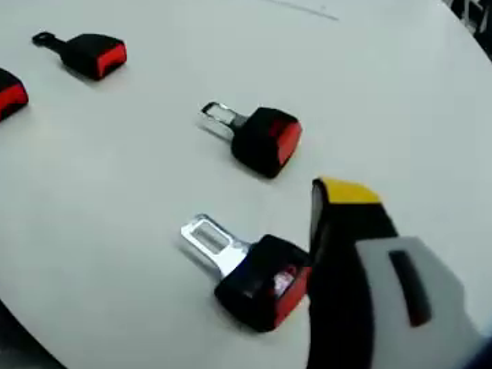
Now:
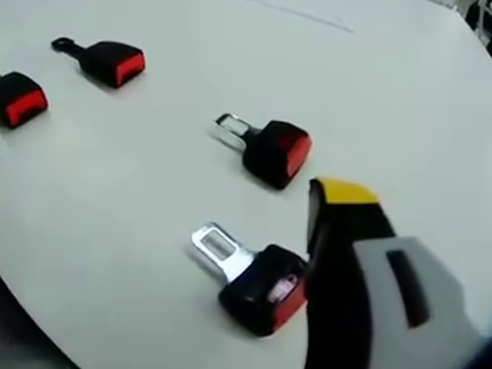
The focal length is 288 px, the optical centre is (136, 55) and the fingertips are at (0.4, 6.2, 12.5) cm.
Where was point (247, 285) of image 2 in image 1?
[244, 279]
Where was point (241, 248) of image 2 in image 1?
[235, 240]
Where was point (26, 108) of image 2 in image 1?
[6, 103]
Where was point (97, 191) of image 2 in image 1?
[82, 186]
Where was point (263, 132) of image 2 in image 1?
[251, 120]
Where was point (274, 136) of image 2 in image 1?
[263, 124]
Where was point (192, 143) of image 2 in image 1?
[178, 135]
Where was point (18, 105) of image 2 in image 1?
out of view
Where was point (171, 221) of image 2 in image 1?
[160, 215]
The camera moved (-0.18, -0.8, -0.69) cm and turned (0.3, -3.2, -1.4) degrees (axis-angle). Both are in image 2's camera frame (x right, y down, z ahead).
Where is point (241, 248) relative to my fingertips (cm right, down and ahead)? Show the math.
Match in image 1: (235, 240)
Lens distortion: too large to triangulate
Estimated depth ≈ 15.1 cm
Right of the camera ≈ 7.1 cm
Down from the camera ≈ 13.0 cm
From the fingertips = (right, down, depth) - fingertips = (7.1, 13.0, 15.1) - (0.4, 6.2, 12.5) = (6.7, 6.8, 2.6) cm
Between the fingers? no
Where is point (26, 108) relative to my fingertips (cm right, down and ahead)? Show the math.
Match in image 1: (6, 103)
Lens distortion: too large to triangulate
Estimated depth ≈ 27.2 cm
Right of the camera ≈ -11.1 cm
Down from the camera ≈ 5.4 cm
From the fingertips = (right, down, depth) - fingertips = (-11.1, 5.4, 27.2) - (0.4, 6.2, 12.5) = (-11.5, -0.8, 14.7) cm
Between the fingers? no
